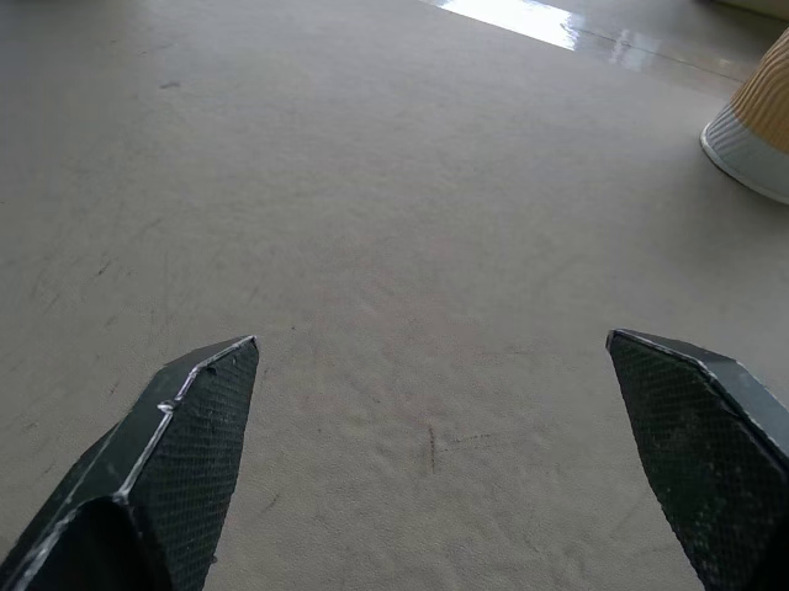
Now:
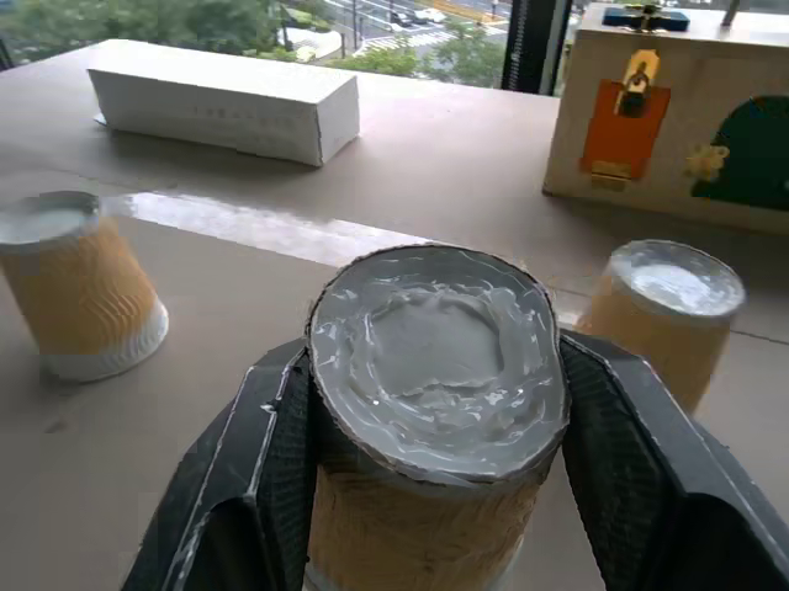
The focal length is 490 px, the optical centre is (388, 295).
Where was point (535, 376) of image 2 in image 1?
moved
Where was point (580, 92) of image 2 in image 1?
out of view
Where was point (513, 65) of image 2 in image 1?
out of view
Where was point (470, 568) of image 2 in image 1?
out of view
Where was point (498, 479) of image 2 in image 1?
moved
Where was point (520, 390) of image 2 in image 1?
out of view
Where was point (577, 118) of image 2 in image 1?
out of view
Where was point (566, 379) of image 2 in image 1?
on the gripper
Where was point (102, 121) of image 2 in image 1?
out of view
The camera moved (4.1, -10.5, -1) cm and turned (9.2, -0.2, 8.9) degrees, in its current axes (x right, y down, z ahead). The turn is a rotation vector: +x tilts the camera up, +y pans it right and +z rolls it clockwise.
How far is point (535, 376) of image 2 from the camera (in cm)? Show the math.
In image 1: it moved, so can't triangulate
Depth ≈ 8.7 cm
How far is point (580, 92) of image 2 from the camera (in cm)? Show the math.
In image 1: out of view, so can't triangulate
Depth ≈ 36.7 cm
